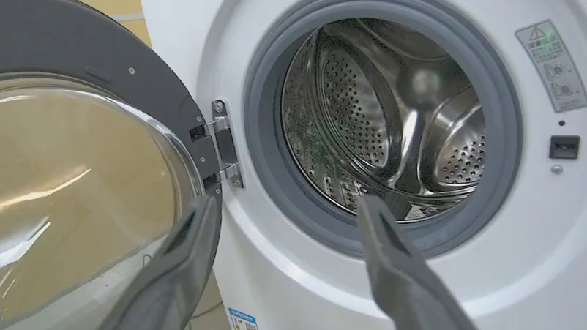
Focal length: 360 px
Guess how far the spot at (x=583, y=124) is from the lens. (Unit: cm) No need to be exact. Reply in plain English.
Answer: The spot at (x=583, y=124) appears at a camera distance of 32 centimetres.
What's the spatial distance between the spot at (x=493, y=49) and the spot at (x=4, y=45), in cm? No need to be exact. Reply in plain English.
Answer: The straight-line distance between the spot at (x=493, y=49) and the spot at (x=4, y=45) is 48 centimetres.
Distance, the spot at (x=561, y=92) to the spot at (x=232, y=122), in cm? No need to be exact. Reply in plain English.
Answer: distance from the spot at (x=561, y=92) to the spot at (x=232, y=122) is roughly 39 centimetres
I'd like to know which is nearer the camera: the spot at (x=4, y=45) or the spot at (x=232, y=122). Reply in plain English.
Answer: In this photo, of the spot at (x=4, y=45) and the spot at (x=232, y=122), the one closer to the camera is the spot at (x=4, y=45).
